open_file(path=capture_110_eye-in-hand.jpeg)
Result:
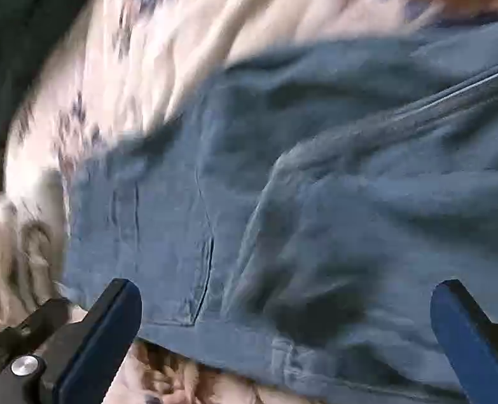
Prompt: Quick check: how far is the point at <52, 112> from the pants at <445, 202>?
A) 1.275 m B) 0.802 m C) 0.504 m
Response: B

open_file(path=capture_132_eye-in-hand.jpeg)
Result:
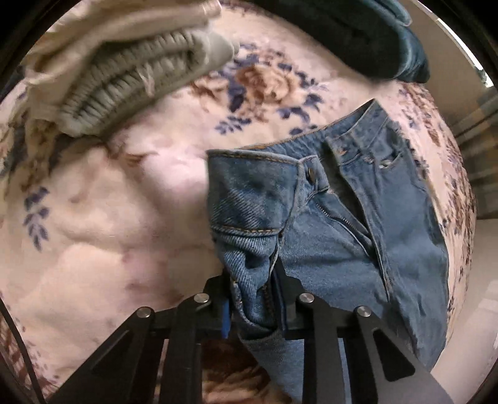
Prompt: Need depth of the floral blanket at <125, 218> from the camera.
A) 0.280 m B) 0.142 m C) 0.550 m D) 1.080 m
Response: B

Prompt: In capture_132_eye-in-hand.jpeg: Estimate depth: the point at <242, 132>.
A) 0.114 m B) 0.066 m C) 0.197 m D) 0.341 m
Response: C

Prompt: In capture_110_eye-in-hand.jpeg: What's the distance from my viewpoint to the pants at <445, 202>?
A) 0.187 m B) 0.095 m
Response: A

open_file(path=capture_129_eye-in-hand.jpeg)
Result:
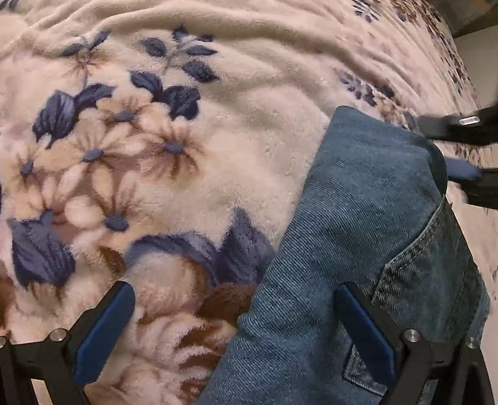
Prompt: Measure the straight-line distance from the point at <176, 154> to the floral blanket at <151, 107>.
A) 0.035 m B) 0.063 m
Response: A

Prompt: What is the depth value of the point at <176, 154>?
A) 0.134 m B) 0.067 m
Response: A

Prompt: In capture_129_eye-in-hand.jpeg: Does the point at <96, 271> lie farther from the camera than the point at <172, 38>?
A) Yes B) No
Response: B

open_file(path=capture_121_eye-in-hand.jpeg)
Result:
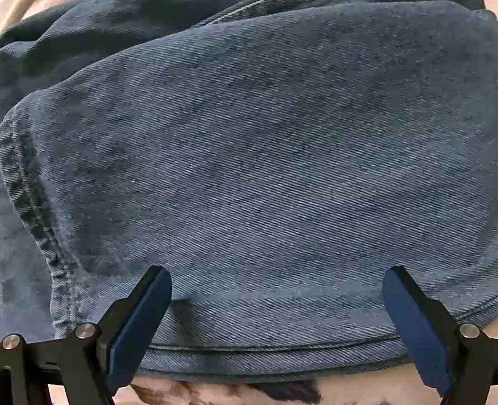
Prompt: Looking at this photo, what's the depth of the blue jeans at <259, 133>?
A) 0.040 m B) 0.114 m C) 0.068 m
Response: B

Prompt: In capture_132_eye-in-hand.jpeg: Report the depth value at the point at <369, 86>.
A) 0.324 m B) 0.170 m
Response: A

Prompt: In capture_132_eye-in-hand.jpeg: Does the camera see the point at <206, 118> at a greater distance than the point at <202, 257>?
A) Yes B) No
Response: A

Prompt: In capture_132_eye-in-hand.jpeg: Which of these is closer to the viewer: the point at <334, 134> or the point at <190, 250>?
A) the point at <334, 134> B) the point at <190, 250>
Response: B

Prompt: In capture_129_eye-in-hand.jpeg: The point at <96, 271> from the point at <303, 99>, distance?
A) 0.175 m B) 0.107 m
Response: A

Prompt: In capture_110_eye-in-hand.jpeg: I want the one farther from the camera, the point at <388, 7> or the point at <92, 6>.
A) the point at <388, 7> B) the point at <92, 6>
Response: B

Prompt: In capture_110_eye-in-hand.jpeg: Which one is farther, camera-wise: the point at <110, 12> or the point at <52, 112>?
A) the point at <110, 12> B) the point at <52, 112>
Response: B

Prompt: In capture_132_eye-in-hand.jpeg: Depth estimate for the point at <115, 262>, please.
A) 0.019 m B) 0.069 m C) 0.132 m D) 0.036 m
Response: C

